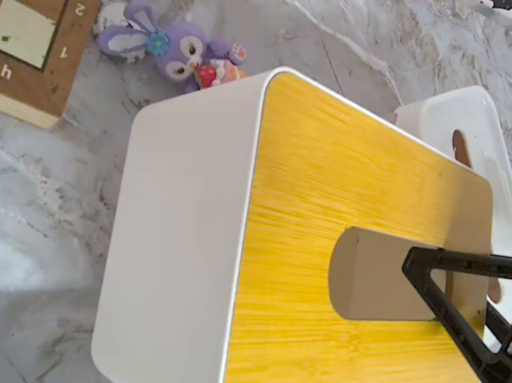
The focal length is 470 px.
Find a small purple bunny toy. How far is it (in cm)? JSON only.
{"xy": [196, 61], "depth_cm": 29.5}
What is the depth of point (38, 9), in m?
0.238
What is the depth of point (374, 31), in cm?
46.7
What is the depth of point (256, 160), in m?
0.163
